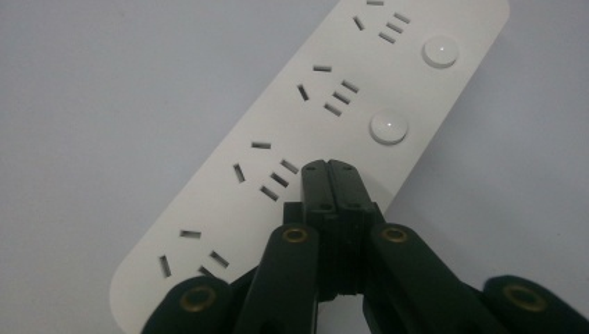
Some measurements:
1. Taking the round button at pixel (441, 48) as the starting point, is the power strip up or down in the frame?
down
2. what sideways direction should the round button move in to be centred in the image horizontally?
left
